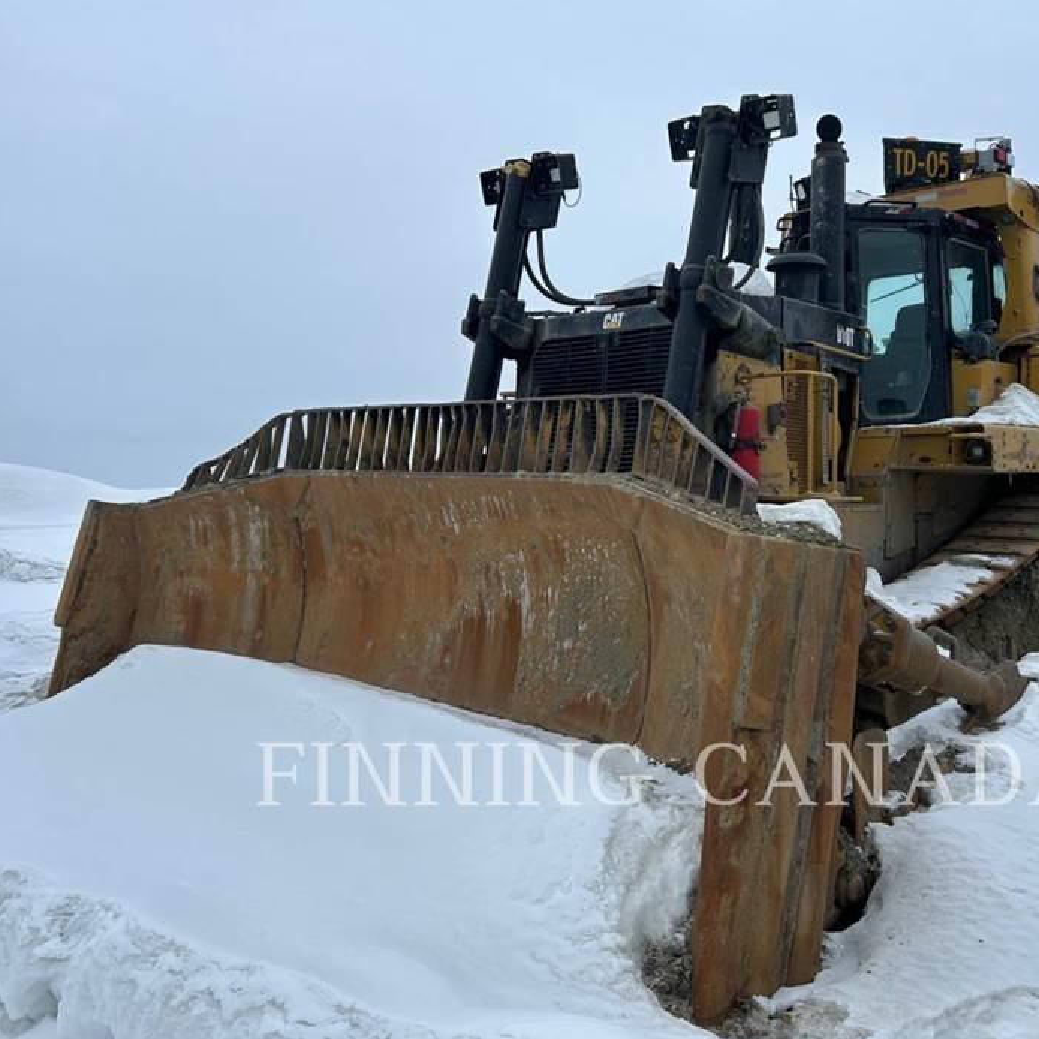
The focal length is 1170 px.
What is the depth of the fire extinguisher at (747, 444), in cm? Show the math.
Edges: (749, 401), (745, 471)
Real size ≈ 34.8 cm
Apparent size = sqrt((749 - 745)^2 + (471 - 401)^2) = 70 px
Depth = focal length * real size / apparent size = 1170 * 34.8 / 70 = 581.7 cm
